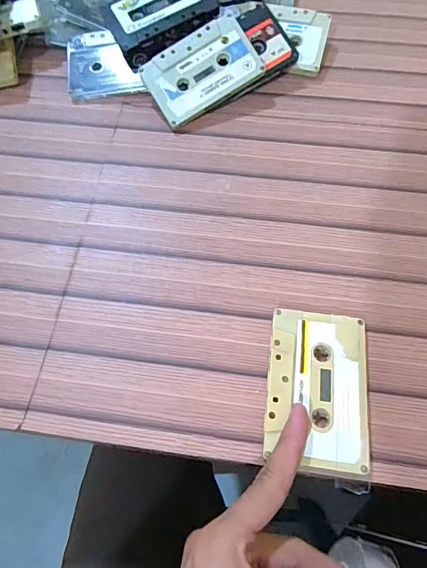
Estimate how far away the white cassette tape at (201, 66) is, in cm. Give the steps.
Edges: (153, 99), (249, 39)
True size ≈ 10.4 cm
Size in the image = √((249 − 153)² + (99 − 39)²) = 113 px
Focal length ≈ 400 px
Depth = focal length × true size ÷ size in the image = 400 × 10.4 ÷ 113 = 36.8 cm
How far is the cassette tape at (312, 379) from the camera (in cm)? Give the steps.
Edges: (317, 313), (317, 474)
True size ≈ 10.7 cm
Size in the image = 474 − 313 = 161 px
Depth = focal length × true size ÷ size in the image = 400 × 10.7 ÷ 161 = 26.6 cm
